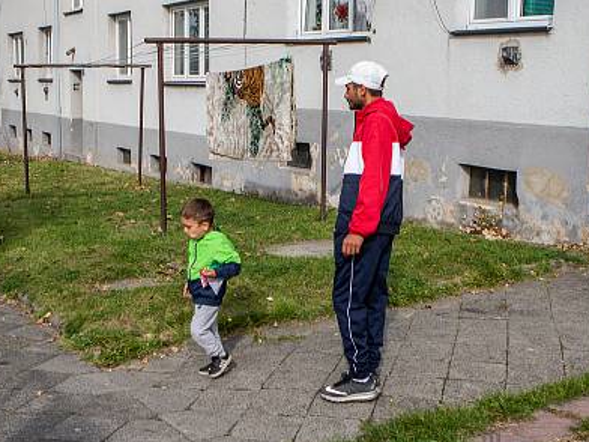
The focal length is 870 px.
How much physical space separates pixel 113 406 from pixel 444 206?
18.8 feet

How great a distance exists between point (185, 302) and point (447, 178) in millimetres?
4094

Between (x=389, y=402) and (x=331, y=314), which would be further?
(x=331, y=314)

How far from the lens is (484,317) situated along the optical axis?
607cm

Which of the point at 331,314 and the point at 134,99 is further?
the point at 134,99

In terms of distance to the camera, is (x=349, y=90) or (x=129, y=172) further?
(x=129, y=172)

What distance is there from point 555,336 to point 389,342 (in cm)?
105

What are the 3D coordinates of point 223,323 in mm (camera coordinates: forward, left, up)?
(6024, 493, -708)

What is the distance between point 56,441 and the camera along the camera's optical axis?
14.1 feet

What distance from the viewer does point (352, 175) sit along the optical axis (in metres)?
4.37

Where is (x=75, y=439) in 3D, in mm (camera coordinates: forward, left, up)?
(4299, 1071, -1069)

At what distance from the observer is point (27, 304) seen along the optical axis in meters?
7.13

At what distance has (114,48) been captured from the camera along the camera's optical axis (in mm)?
18645

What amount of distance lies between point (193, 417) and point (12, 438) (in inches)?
35.2

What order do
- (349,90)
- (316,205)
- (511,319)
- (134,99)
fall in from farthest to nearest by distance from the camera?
(134,99)
(316,205)
(511,319)
(349,90)

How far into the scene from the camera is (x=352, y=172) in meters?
4.37

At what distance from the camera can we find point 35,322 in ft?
21.8

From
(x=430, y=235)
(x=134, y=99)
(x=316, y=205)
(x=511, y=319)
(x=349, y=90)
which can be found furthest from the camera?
(x=134, y=99)

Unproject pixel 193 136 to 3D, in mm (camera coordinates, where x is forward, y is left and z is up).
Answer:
(14970, 1757, 1475)

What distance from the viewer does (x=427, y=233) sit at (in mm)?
9189

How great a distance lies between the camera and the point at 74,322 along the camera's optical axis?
6.20m

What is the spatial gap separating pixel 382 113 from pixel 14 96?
24.1 m

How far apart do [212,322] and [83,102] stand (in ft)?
54.5
